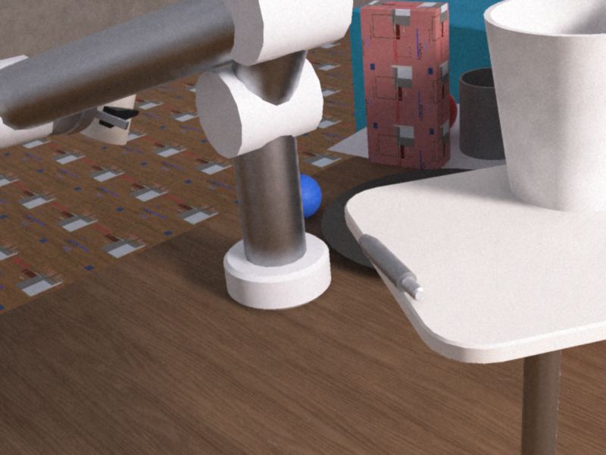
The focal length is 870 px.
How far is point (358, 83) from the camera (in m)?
2.65
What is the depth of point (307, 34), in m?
0.64
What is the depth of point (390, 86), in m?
1.00
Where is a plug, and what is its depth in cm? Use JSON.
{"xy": [391, 266], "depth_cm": 33.9}
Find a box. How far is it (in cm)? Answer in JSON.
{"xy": [407, 83], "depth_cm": 98.9}
